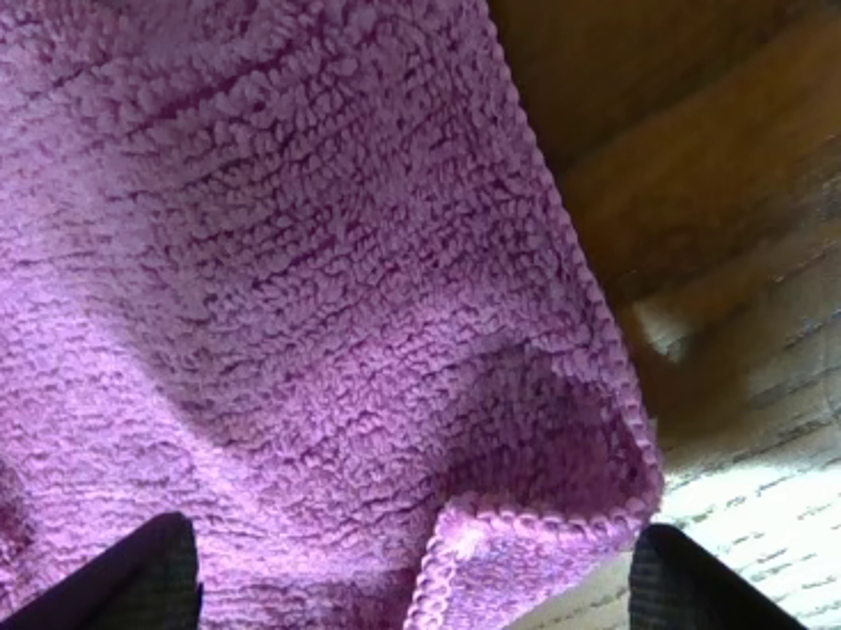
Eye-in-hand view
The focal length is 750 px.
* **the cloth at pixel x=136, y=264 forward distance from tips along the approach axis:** 1.9 cm
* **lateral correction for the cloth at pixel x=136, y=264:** Left
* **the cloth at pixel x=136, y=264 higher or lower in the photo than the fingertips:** Higher
